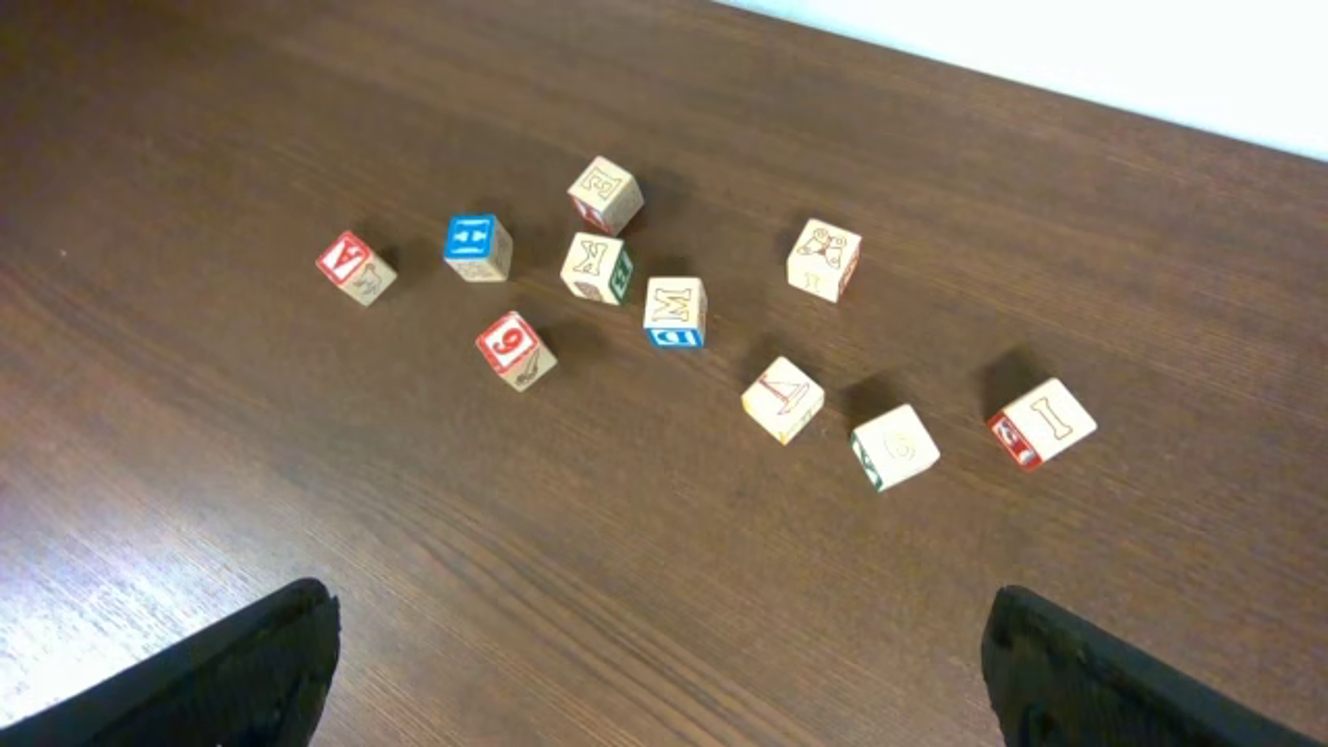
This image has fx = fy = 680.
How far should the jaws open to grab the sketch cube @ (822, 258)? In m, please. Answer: 0.035 m
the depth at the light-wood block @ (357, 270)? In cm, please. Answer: 42.3 cm
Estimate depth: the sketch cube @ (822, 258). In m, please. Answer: 0.366 m
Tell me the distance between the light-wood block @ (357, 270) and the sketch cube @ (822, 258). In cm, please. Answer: 28.5 cm
